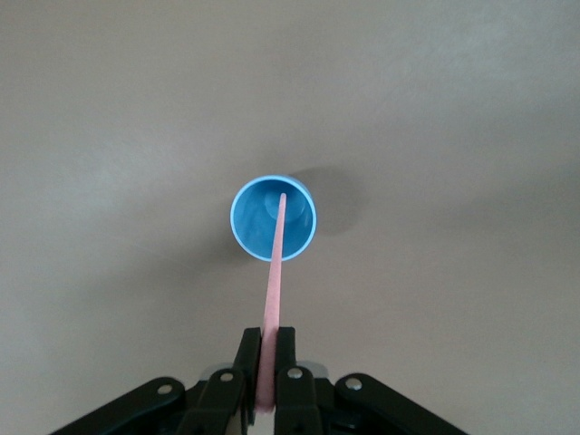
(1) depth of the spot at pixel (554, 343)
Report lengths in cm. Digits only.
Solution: 42.7
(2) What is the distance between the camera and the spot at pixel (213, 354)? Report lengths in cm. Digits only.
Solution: 47.7
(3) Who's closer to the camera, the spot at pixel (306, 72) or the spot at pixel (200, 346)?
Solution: spot at pixel (306, 72)
